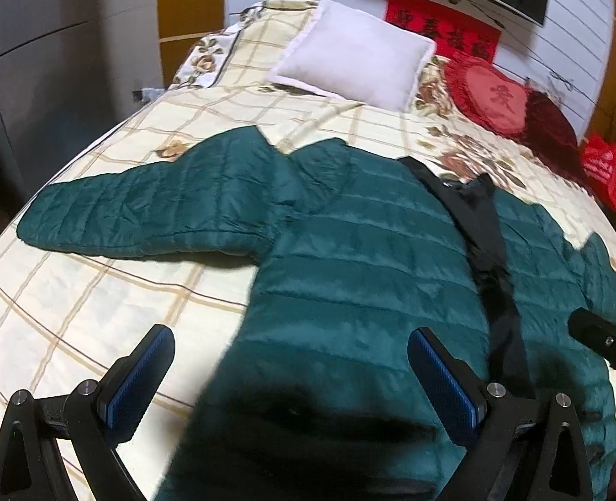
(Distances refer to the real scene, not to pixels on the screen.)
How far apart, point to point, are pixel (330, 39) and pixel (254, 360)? Approximately 800mm
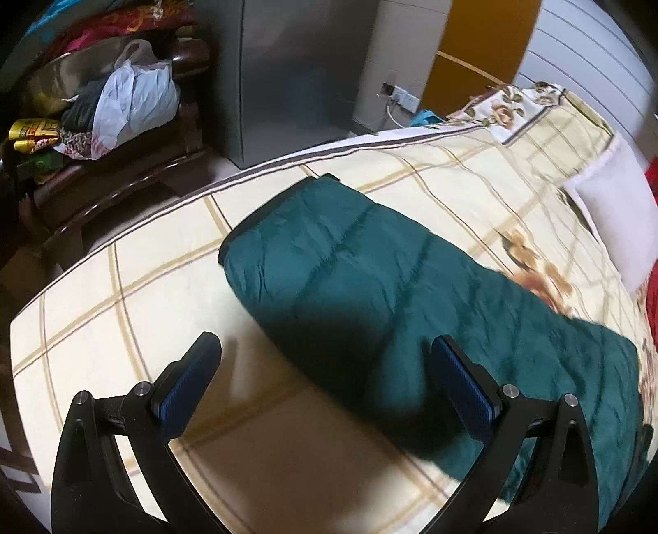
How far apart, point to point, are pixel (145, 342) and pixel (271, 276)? Approximately 89mm
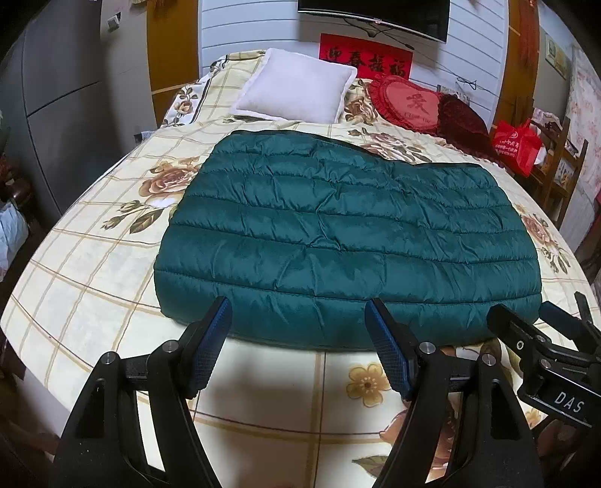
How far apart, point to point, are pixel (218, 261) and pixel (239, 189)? Approximately 84mm
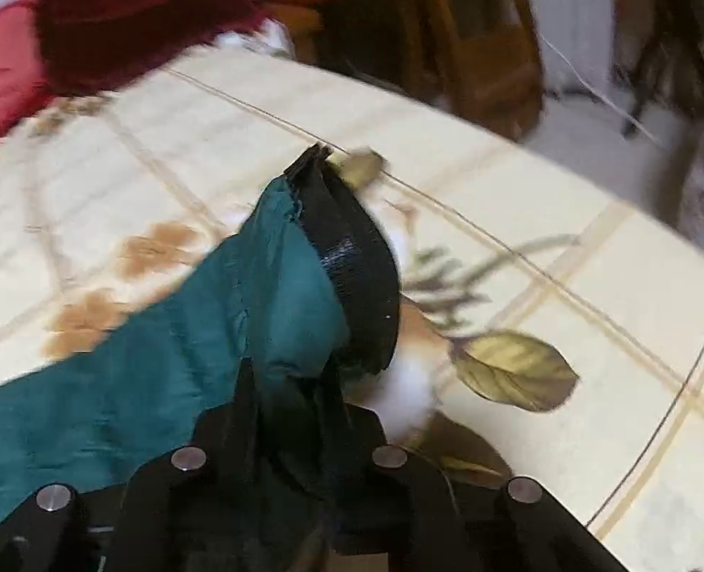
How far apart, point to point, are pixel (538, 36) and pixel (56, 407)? Approximately 1213mm
